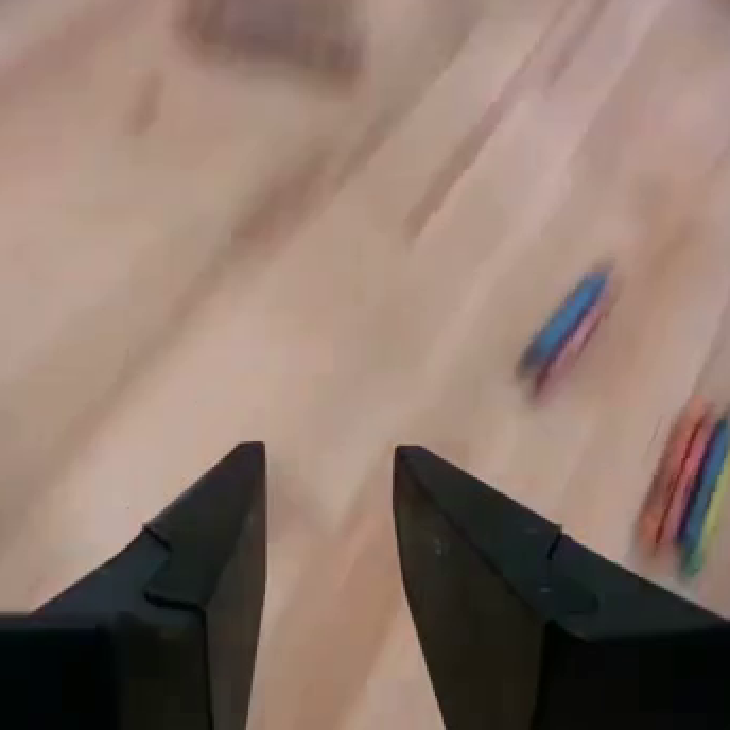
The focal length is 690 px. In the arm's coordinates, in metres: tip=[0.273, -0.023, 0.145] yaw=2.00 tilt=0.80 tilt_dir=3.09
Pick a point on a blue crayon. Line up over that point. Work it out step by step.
Blue crayon: pixel (550, 338)
Going straight down, the gripper lands at: (119, 541)
Error right in the image ≈ 0.204 m
Error up in the image ≈ 0.101 m
Image right, in the arm's axes = (cos(yaw), sin(yaw)) = (cos(2.00), sin(2.00)) = (-0.416, 0.909)
Image up, in the arm's axes = (-sin(yaw), cos(yaw)) = (-0.909, -0.416)
Move = error right × image right + error up × image up = 0.204 × (-0.416, 0.909) + 0.101 × (-0.909, -0.416) = (-0.177, 0.143) m
Target = tip + move = (0.273, -0.023) + (-0.177, 0.143) = (0.096, 0.120) m
Distance to move = √((-0.177)² + 0.143²) = 0.228 m
Lined up before the move (within 0.02 m)? 0.228 ≥ 0.02, so no
